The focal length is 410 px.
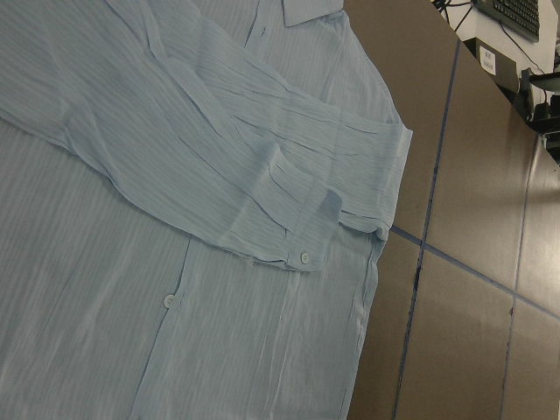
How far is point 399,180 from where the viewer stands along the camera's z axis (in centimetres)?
60.5

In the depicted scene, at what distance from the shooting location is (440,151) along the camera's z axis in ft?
2.316

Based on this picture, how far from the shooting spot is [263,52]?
0.454m

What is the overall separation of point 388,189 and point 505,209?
0.451m

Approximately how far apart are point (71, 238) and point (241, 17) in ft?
0.931

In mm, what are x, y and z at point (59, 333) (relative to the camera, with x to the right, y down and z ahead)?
(-172, 95, 317)

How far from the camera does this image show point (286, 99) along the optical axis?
1.554ft

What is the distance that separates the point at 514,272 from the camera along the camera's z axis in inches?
35.76

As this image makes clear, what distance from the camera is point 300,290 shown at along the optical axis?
1.590ft

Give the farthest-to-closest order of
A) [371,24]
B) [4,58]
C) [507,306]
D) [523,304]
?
[523,304], [507,306], [371,24], [4,58]

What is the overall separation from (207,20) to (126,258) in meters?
0.246

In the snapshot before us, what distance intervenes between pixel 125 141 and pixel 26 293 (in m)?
0.143

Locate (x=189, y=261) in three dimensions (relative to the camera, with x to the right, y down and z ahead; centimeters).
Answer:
(-8.7, 4.7, 38.9)

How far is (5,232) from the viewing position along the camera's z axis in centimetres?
29.5

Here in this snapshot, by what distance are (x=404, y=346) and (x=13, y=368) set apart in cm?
51.4

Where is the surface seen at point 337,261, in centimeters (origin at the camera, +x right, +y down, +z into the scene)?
(7.4, 6.3, 52.7)

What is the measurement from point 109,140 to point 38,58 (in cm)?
7.8

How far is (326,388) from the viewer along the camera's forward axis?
20.08 inches

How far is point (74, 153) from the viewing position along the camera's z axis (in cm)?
32.6

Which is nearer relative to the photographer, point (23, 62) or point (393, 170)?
point (23, 62)

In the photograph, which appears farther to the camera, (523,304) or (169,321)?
(523,304)

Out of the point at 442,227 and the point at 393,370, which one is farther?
the point at 442,227

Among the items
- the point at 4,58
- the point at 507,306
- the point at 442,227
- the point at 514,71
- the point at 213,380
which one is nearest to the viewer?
the point at 4,58
